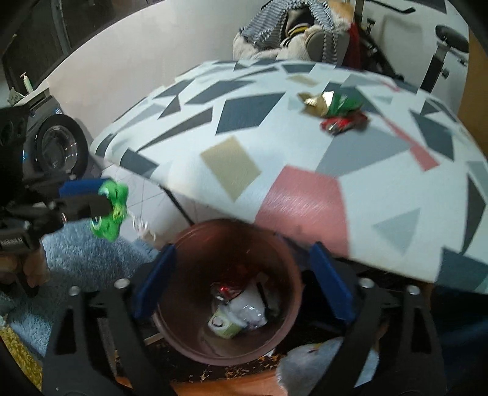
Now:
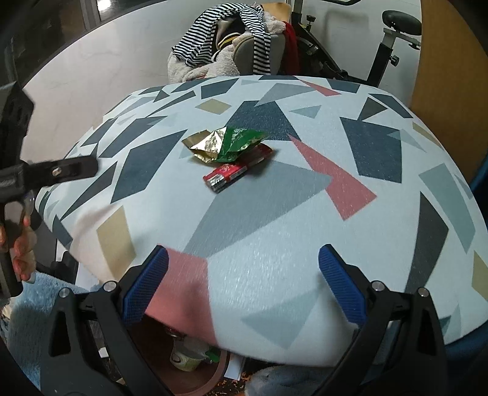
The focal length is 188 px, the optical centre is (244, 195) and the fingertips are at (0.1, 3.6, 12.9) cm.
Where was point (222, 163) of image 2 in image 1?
[331, 118]
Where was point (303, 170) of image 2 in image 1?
[392, 135]
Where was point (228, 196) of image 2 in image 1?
[343, 139]
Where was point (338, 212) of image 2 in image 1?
[418, 166]
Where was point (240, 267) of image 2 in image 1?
[362, 188]
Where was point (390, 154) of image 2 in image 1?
[445, 142]
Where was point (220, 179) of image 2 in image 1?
[336, 127]
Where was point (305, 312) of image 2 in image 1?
[413, 226]
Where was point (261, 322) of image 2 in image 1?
[386, 230]
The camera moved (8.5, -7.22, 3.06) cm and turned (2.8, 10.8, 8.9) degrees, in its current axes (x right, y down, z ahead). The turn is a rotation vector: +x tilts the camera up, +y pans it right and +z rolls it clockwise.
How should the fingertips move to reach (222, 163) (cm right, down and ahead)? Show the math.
Same point in image 1: (331, 118)
Lens distortion: too large to triangulate
Depth ≈ 22.1 cm
Right of the camera = (x - centre x) × depth / focal length = (222 - 244) × 22.1 / 188 = -2.6 cm
Down from the camera = (y - centre y) × depth / focal length = (163 - 195) × 22.1 / 188 = -3.8 cm
Offset = (right, down, depth) - fingertips = (-2.6, -3.8, 22.1) - (0.1, 3.6, 12.9) = (-2.7, -7.4, 9.2) cm
Between the fingers? no
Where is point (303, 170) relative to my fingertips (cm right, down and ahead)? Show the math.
Same point in image 1: (392, 135)
Lens distortion: too large to triangulate
Depth ≈ 19.7 cm
Right of the camera ≈ 6.5 cm
Down from the camera ≈ -2.7 cm
Offset = (right, down, depth) - fingertips = (6.5, -2.7, 19.7) - (0.1, 3.6, 12.9) = (6.4, -6.3, 6.8) cm
Between the fingers? no
